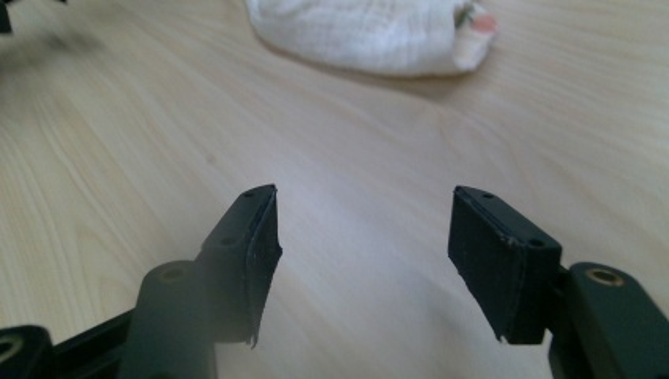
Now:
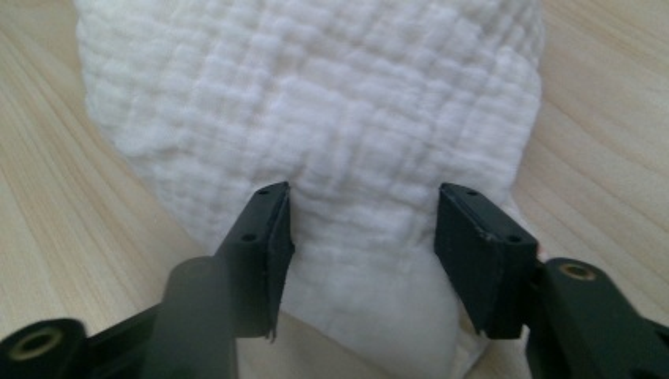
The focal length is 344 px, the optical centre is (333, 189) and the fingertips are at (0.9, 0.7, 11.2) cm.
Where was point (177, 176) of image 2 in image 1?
[311, 18]
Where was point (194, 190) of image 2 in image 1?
[319, 20]
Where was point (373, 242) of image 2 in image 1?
[413, 14]
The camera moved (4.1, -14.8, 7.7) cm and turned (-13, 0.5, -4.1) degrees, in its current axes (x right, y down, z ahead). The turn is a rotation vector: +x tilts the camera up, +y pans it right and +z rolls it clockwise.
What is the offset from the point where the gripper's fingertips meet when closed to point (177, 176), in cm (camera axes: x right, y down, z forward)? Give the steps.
Same point in image 1: (311, 18)
Lens distortion: small
Corrected for the turn = (311, 18) rotated by (13, -0.5, 4.1) degrees = (322, -95)
Parallax in y = -95 - 176 = -271 px
Pixels from centre = -95 - 189 = -284 px
Depth = (focal length · move down - pixels from centre · move ahead) / parallax = (344 · (-14.8) - (-284) · 7.7) / (-271) = (-5091.2 - (-2186.8)) / (-271) = -2904.4 / (-271) = 10.7 cm
Right of the camera = (x - centre x) · depth / focal length = (177 - 333) · 10.7 / 344 = -4.9 cm
Down from the camera = (y - centre y) · depth / focal length = (176 - 189) · 10.7 / 344 = -0.4 cm
From the fingertips = (right, down, depth) - fingertips = (-4.9, -0.4, 10.7) - (0.9, 0.7, 11.2) = (-5.8, -1.1, -0.5) cm
Between the fingers? no
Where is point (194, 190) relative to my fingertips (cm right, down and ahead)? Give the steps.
Same point in image 1: (319, 20)
Lens distortion: small
Corrected for the turn = (319, 20) rotated by (13, -0.5, 4.1) degrees = (331, -92)
Parallax in y = -92 - 190 = -282 px
Pixels from centre = -92 - 189 = -281 px
Depth = (focal length · move down - pixels from centre · move ahead) / parallax = (344 · (-14.8) - (-281) · 7.7) / (-282) = (-5091.2 - (-2163.7)) / (-282) = -2927.5 / (-282) = 10.4 cm
Right of the camera = (x - centre x) · depth / focal length = (194 - 333) · 10.4 / 344 = -4.2 cm
Down from the camera = (y - centre y) · depth / focal length = (190 - 189) · 10.4 / 344 = 0.0 cm
From the fingertips = (right, down, depth) - fingertips = (-4.2, 0.0, 10.4) - (0.9, 0.7, 11.2) = (-5.1, -0.7, -0.8) cm
Between the fingers? no
